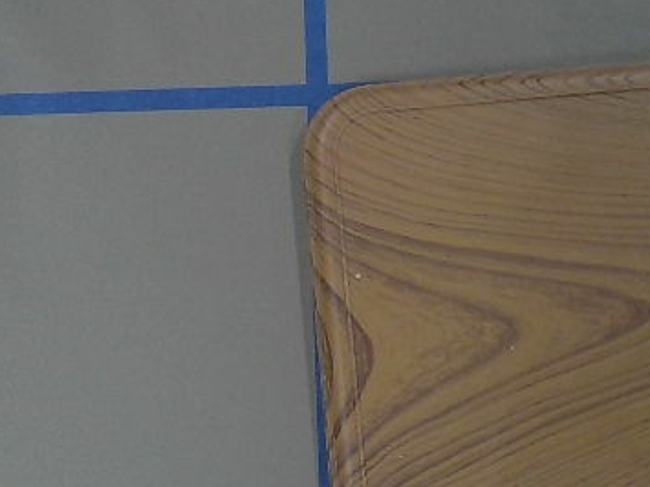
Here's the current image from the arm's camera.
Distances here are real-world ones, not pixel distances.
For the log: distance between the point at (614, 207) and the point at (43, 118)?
25.2 centimetres.

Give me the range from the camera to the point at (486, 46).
38.9 centimetres.

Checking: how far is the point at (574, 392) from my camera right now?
37.0 centimetres.

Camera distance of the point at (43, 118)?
37.3 centimetres.

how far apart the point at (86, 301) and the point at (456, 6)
21.2 centimetres.

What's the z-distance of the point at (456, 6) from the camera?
38.9 centimetres.

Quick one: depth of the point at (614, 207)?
37.4 centimetres.

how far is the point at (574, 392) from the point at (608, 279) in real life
5.0 centimetres.

